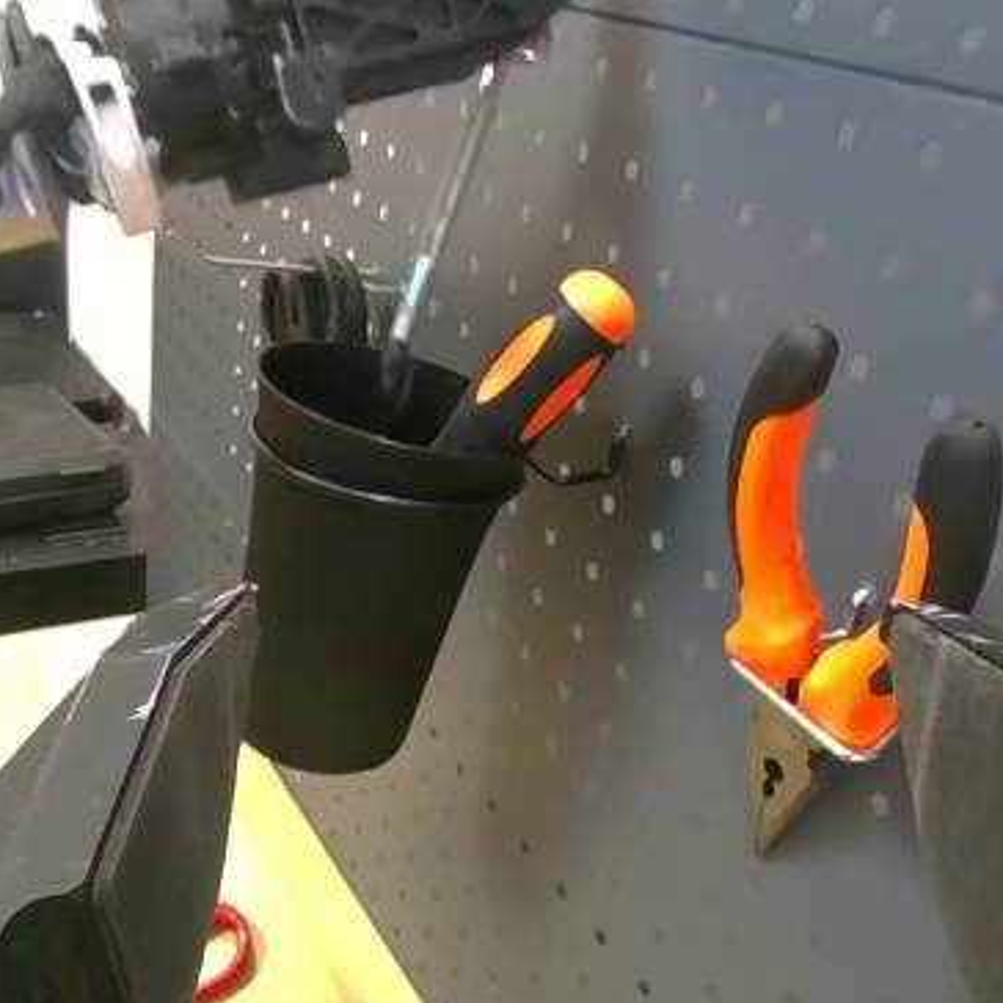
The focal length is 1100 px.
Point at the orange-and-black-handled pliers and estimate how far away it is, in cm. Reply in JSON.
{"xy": [560, 351], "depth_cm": 28.4}
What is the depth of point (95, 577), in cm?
101.4
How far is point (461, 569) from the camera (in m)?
0.320
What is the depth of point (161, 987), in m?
0.091
